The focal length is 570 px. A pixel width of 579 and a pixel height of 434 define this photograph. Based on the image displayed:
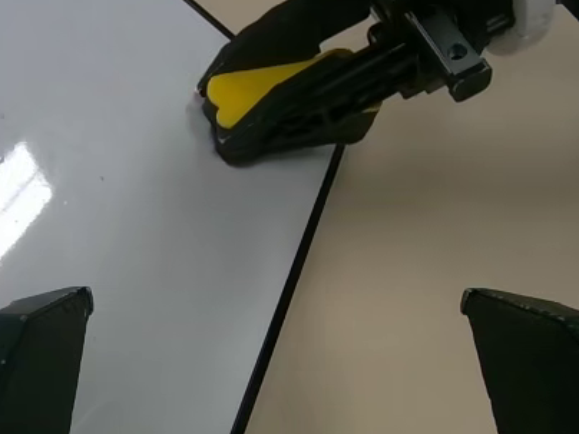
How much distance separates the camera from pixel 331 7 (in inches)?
8.59

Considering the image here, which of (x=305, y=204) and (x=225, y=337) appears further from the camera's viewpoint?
(x=305, y=204)

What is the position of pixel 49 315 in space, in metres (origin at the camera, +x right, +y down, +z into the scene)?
(-0.035, 0.014, 0.078)

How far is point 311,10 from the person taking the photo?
0.22 metres

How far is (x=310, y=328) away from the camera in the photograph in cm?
19.9

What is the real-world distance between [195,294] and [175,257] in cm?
1.4

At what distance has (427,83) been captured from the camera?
0.682 feet

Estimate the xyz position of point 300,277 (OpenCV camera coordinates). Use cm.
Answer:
(0.4, 2.3, 21.6)

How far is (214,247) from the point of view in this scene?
197 mm

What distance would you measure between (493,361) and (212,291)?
4.35 inches

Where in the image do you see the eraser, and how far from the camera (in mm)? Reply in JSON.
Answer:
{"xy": [257, 86], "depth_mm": 218}

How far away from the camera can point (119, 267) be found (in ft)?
0.56

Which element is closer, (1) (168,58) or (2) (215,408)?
(2) (215,408)

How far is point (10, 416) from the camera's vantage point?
63mm

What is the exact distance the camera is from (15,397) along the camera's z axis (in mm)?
64

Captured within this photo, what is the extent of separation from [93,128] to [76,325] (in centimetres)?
11.2

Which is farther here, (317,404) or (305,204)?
(305,204)

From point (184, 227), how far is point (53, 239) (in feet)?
0.15
